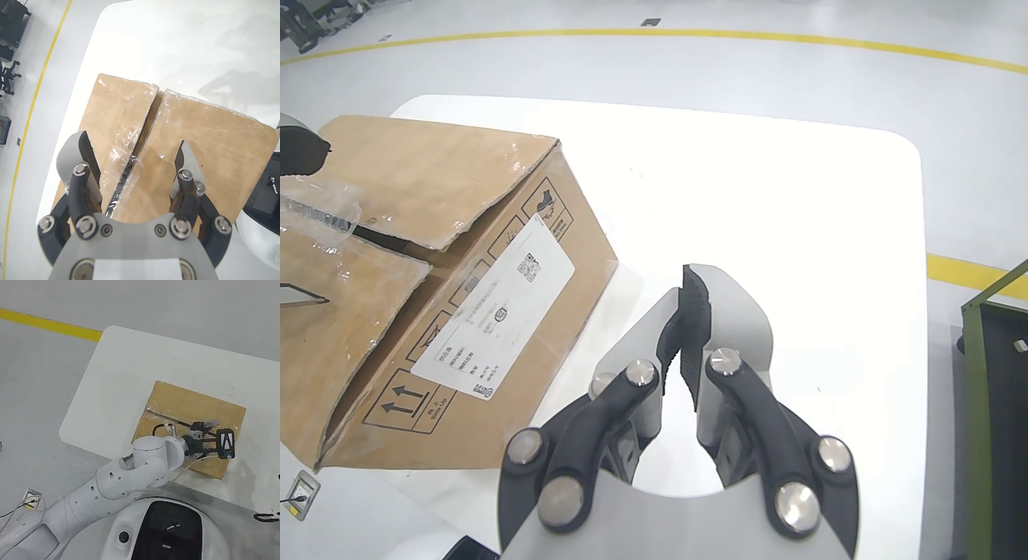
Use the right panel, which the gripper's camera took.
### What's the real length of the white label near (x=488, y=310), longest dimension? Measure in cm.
12.4 cm

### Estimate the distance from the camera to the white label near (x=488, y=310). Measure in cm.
20.9 cm

